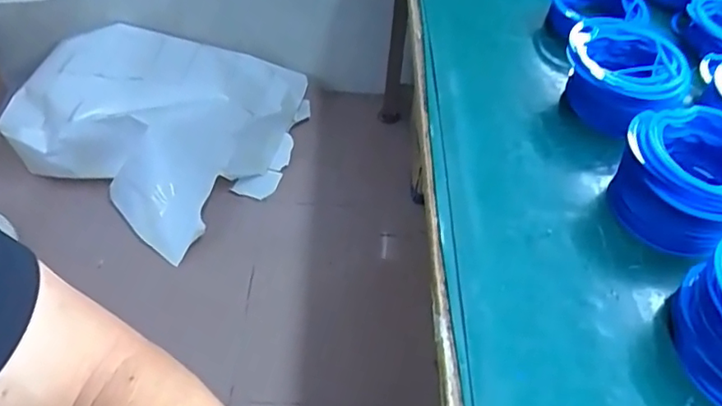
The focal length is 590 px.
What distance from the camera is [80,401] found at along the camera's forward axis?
0.285 meters

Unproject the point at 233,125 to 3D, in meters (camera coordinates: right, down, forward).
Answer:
(-0.310, -0.189, 1.434)

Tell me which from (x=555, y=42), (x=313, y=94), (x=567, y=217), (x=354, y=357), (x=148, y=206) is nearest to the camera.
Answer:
(x=567, y=217)

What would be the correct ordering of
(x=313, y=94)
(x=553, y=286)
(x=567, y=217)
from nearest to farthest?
(x=553, y=286) → (x=567, y=217) → (x=313, y=94)

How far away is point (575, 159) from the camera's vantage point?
511mm

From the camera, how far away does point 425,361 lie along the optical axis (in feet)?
6.064

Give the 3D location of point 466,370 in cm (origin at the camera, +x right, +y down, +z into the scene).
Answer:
(6.5, 10.3, 36.3)

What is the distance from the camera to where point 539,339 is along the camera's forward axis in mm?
380

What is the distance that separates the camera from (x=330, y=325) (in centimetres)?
206.4

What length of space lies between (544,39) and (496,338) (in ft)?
1.150

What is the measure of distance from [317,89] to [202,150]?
499mm

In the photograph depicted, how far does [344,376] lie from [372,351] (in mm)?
133

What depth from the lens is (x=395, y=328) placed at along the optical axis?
6.337ft

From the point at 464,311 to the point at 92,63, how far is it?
137.9 centimetres

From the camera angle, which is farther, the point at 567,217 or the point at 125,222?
the point at 125,222

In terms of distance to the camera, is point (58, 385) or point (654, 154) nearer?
point (58, 385)

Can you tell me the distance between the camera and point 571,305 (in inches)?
15.72

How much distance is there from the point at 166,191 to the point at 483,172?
0.991 m

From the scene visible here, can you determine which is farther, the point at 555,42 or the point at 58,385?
the point at 555,42

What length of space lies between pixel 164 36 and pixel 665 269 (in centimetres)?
139.2

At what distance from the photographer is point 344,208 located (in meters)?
1.631

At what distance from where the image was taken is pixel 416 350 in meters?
1.895

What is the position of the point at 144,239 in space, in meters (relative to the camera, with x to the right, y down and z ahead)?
(-0.488, 0.082, 1.341)
